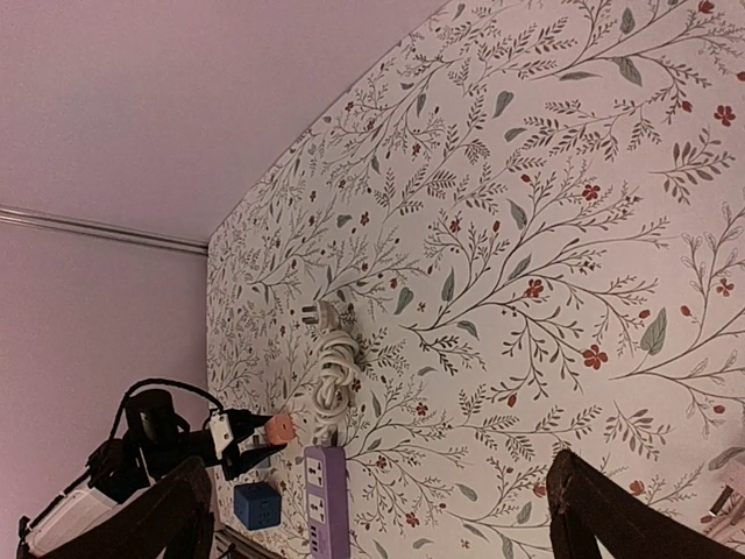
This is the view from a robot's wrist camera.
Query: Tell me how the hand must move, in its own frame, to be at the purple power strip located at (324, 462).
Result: 6.0 cm to the left, 29.7 cm down and 24.3 cm forward
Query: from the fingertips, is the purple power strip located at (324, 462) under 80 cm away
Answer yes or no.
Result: Yes
